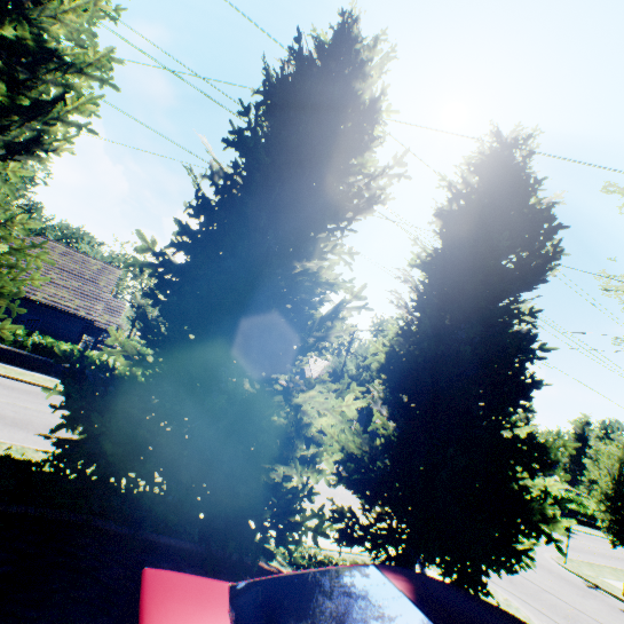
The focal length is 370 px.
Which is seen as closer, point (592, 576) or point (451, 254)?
point (451, 254)

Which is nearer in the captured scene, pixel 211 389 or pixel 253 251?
pixel 253 251

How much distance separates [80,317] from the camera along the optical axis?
22.5 meters

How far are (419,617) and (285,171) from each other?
610 cm

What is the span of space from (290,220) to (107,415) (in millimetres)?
4274

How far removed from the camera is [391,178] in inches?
275

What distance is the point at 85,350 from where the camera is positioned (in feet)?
17.9

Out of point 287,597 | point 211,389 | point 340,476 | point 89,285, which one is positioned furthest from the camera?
point 89,285

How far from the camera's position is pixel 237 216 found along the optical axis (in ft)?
20.8

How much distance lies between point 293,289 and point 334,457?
3.25 m

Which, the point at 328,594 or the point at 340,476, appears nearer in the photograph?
the point at 328,594

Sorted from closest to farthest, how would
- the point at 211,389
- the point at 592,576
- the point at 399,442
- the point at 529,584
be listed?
the point at 211,389
the point at 399,442
the point at 529,584
the point at 592,576

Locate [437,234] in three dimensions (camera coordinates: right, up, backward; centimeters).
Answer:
(362, 227, -1048)

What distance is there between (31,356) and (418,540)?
2016cm

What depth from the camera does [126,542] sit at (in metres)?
4.32

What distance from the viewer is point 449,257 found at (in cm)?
897

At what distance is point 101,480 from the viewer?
15.4 feet

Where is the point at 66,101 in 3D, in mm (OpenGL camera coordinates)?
(-3867, 3341, -5582)

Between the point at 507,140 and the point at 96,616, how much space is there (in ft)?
44.1

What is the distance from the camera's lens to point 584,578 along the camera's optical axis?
54.4 feet

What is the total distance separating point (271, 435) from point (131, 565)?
76.4 inches

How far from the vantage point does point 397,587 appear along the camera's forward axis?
6.13 feet

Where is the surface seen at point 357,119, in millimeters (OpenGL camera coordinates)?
(888, 3728, -6907)
